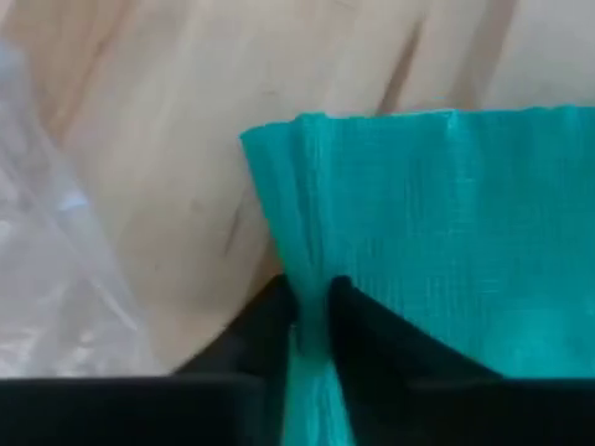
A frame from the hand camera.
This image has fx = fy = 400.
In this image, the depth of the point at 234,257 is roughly 10.5 centimeters.
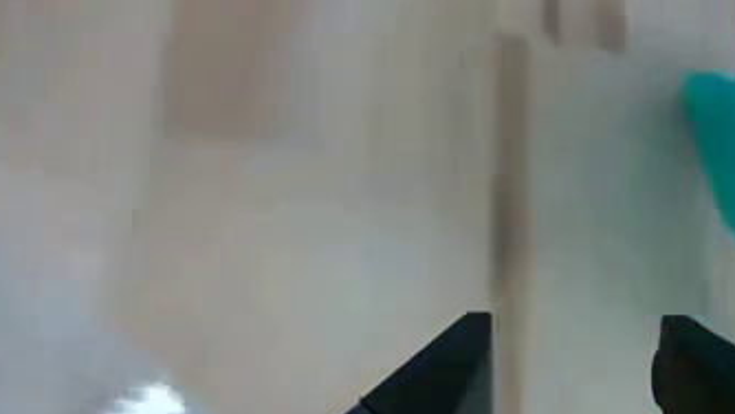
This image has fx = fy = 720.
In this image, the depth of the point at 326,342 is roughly 17.6 centimeters.
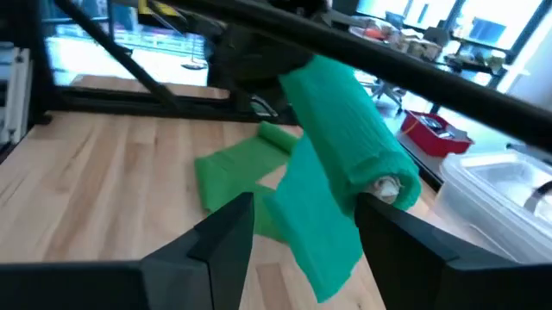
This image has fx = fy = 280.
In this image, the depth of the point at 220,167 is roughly 46.8 centimeters.
